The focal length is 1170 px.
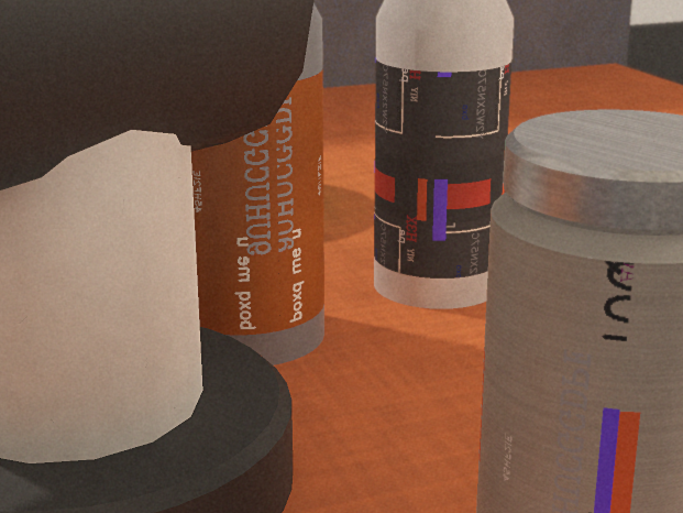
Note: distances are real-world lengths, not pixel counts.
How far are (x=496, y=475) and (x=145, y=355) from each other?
4.32 inches

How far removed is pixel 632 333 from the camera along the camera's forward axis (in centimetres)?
26.6

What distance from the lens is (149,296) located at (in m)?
0.34

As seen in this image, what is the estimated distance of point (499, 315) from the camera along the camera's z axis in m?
0.29

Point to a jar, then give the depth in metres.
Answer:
(615, 359), 0.269 metres

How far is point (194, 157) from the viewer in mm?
454

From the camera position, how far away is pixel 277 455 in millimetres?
364

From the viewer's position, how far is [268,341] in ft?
1.57

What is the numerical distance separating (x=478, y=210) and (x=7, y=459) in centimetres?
25.6

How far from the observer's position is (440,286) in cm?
53.6

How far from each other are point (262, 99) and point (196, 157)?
0.11 meters

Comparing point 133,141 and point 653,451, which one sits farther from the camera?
point 133,141

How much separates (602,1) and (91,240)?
814 mm

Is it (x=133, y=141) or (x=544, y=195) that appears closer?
(x=544, y=195)

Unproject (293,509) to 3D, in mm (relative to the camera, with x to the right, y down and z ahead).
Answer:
(-16, 83, 383)

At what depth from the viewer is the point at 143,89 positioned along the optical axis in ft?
1.02

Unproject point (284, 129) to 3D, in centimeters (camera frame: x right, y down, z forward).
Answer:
(-2.2, -4.9, 45.3)
